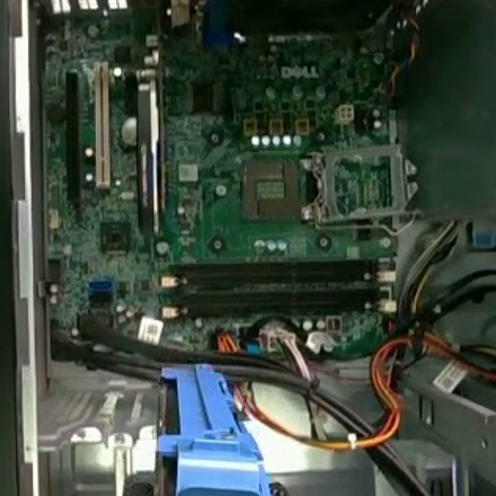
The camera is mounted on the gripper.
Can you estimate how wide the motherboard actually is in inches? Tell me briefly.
The motherboard measures 9.6 inches across.
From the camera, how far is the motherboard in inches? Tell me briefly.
From where the picture was taken, the motherboard is about 17.2 inches away.
